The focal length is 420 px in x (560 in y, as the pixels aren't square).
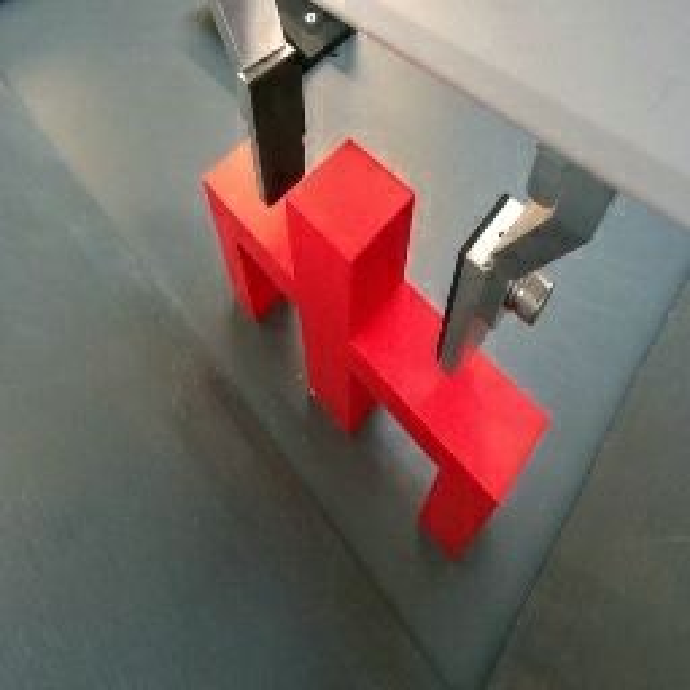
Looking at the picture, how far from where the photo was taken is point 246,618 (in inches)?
5.22

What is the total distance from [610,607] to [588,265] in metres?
0.15

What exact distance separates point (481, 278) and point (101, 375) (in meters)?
0.15

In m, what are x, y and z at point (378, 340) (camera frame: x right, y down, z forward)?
(0.015, -0.001, 0.152)

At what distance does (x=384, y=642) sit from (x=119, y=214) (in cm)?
24.9

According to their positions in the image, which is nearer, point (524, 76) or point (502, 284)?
point (524, 76)

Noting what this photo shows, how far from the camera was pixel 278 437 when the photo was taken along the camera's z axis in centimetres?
21.1

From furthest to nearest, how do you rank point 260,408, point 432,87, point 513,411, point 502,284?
point 432,87
point 260,408
point 513,411
point 502,284

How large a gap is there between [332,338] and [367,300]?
0.077 feet

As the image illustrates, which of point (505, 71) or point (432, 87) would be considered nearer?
point (505, 71)

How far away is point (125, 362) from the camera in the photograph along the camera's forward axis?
0.18 m

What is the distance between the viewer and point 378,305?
155mm

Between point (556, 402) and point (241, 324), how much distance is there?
0.561ft

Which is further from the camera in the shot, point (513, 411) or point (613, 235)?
point (613, 235)

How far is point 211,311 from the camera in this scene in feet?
0.79

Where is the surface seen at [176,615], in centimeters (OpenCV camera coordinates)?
(-4.7, 6.0, 12.2)

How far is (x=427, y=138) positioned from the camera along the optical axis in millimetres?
296

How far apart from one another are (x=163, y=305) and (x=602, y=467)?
9.01 inches

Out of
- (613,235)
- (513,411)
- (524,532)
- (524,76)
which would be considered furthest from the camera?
(613,235)

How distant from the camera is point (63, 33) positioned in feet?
1.20

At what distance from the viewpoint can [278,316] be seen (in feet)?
0.79

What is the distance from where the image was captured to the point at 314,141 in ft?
0.98

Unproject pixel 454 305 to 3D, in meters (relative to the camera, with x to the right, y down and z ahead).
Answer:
(0.035, -0.009, 0.125)
